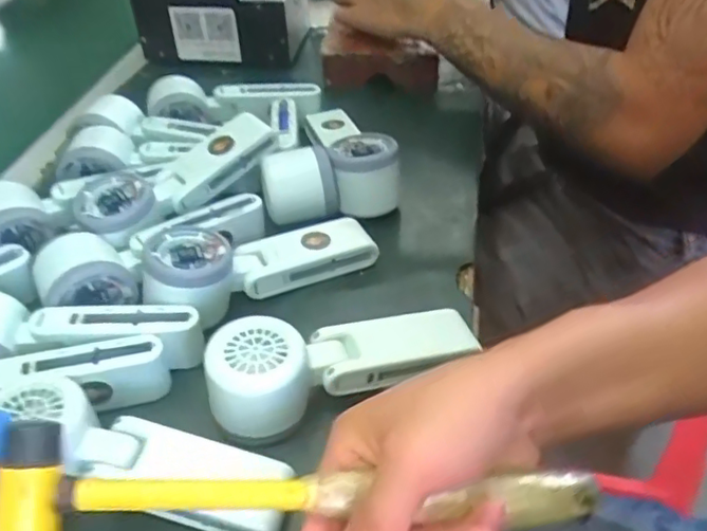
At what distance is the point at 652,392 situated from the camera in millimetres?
331

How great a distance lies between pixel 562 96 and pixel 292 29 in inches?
14.85

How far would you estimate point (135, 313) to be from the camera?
1.316ft

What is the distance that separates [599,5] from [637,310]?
42.0 centimetres

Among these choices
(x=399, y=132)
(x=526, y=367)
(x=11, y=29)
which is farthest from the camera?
(x=11, y=29)

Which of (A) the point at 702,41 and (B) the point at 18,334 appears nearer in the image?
(B) the point at 18,334

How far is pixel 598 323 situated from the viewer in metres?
0.33

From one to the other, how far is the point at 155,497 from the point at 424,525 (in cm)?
11.9

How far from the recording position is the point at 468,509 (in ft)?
0.95

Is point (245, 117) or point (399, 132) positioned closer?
point (245, 117)

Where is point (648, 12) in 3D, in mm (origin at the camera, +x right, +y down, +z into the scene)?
(229, -197, 496)

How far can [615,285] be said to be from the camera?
0.72 m

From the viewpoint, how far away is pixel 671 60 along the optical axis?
0.47 meters

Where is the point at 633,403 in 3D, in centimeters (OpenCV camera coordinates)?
(14.3, 7.0, 32.7)

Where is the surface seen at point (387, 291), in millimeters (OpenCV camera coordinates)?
(25, 19, 470)

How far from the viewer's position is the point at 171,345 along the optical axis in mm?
392

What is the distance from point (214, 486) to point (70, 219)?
0.30 m

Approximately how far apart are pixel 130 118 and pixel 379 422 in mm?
415

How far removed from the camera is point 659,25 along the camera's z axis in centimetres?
48.5

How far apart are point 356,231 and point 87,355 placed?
210 millimetres

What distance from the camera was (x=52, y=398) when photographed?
0.34 metres

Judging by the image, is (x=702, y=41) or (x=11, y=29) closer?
(x=702, y=41)

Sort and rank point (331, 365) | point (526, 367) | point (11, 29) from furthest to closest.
point (11, 29), point (331, 365), point (526, 367)
